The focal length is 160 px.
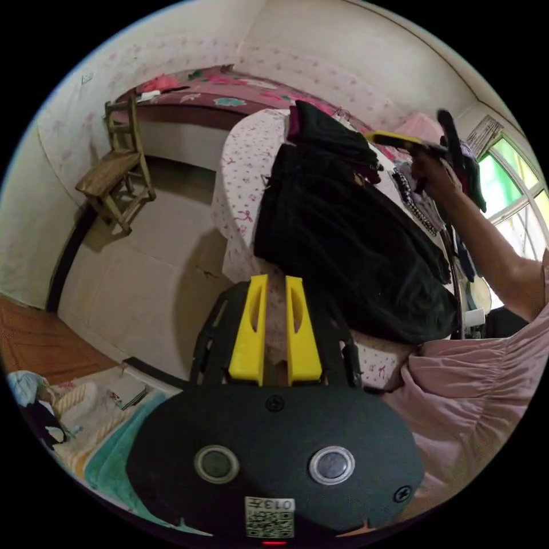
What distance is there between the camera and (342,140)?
405 millimetres

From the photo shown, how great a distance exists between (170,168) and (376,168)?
1.707 metres

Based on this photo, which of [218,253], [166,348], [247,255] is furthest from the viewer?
[218,253]

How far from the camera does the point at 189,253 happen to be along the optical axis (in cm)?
103.5

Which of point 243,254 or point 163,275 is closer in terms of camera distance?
point 243,254

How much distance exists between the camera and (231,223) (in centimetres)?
28.3

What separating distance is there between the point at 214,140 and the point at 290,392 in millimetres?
1289

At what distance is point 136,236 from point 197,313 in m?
0.790

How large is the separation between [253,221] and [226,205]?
68 millimetres

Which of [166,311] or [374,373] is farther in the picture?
[166,311]

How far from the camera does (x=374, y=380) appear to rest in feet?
0.900

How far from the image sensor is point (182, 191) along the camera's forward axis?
1136 mm

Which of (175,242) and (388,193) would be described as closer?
(388,193)

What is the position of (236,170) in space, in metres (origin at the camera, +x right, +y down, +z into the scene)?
(-0.091, -0.242, 0.306)

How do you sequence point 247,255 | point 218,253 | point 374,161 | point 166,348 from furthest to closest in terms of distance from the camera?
point 218,253
point 166,348
point 374,161
point 247,255

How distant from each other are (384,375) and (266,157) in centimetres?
61.1

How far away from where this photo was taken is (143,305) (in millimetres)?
844

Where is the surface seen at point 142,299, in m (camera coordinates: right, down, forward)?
(-0.902, 0.138, 0.848)

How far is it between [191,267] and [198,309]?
0.955ft

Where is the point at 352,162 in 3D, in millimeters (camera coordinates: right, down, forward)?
(267, -409, 445)

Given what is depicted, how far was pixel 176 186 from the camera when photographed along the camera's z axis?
44.41 inches

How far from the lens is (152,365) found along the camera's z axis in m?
0.763

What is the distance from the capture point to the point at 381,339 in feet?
1.002
